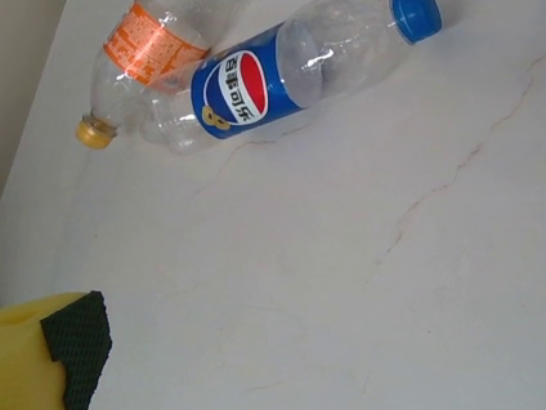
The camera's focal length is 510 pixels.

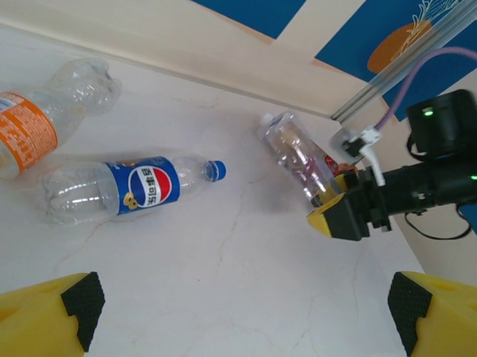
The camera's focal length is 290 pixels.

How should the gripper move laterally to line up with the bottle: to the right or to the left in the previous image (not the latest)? left
